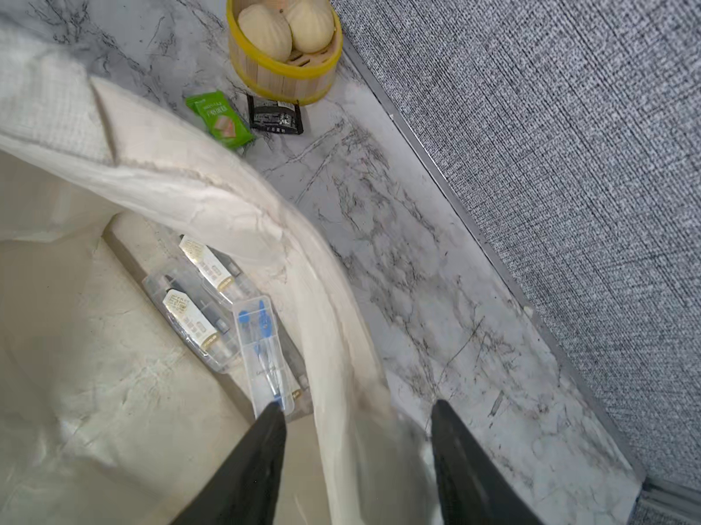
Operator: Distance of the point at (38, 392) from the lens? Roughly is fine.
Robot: about 25 cm
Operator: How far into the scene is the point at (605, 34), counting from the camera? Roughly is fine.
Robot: about 29 cm
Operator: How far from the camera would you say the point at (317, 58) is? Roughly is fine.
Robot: about 45 cm
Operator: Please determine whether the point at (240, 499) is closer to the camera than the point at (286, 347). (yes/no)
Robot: yes
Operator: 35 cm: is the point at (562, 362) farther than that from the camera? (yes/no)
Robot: yes
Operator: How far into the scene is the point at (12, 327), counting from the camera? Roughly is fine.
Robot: about 26 cm
